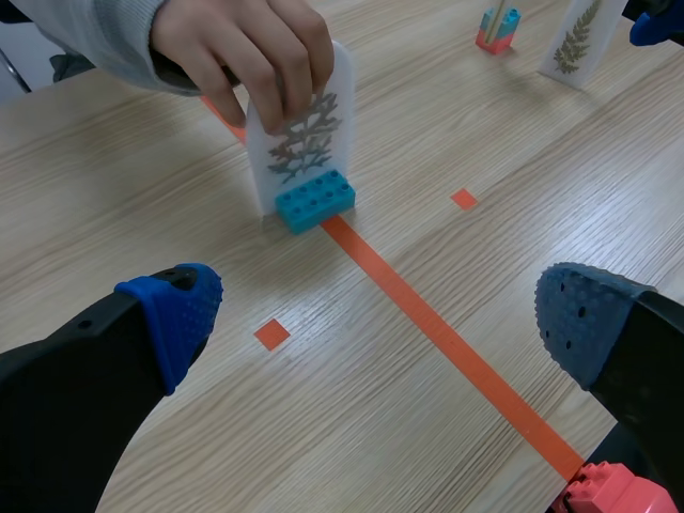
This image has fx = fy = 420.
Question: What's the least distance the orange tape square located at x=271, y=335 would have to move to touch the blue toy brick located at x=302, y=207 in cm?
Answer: 7.7

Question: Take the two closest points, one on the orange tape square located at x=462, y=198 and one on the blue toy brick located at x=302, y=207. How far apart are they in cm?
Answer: 9.4

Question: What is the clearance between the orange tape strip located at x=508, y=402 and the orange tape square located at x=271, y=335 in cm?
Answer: 8.2

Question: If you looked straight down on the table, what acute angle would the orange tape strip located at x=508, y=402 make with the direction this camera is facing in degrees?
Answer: 42

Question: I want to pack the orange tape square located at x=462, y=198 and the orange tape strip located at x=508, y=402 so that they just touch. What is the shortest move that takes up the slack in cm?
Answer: 9.9

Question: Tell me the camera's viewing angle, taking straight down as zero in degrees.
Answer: 32

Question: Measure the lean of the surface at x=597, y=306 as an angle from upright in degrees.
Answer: 5

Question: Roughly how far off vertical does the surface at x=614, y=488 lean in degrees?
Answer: 82

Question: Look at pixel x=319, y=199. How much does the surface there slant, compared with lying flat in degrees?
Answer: 10

